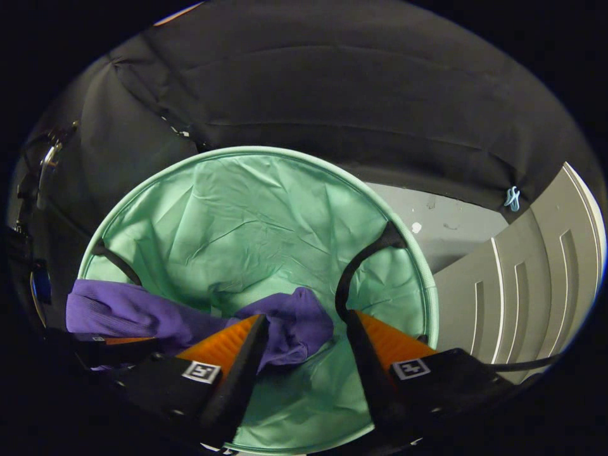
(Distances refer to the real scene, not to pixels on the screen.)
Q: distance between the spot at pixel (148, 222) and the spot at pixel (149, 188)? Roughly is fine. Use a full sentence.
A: As the crow flies, the spot at pixel (148, 222) to the spot at pixel (149, 188) is 6 centimetres.
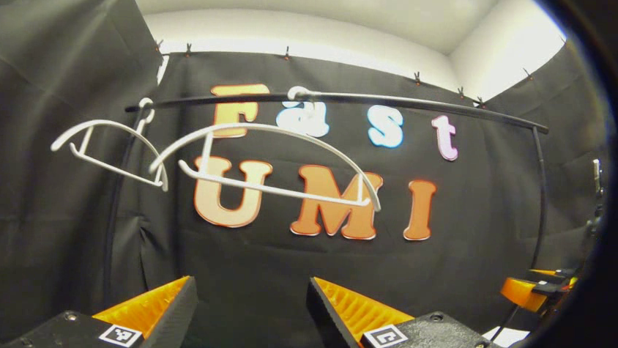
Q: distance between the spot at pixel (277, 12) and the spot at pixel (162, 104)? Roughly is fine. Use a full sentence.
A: As the crow flies, the spot at pixel (277, 12) to the spot at pixel (162, 104) is 202 centimetres.
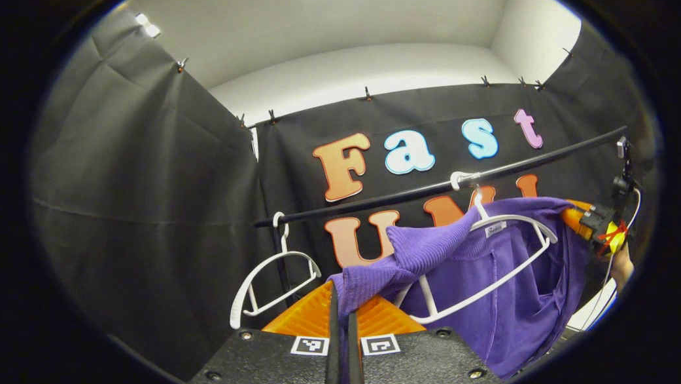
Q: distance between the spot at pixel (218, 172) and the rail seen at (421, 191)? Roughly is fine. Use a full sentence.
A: As the crow flies, the spot at pixel (218, 172) to the rail seen at (421, 191) is 66 centimetres.
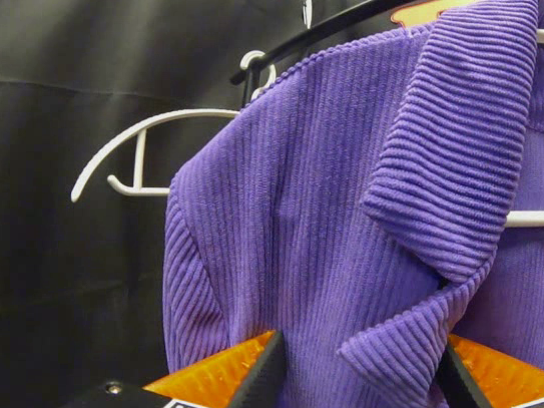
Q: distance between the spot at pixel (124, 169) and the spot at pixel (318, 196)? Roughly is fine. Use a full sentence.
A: As the crow flies, the spot at pixel (124, 169) to the spot at pixel (318, 196) is 50 centimetres.
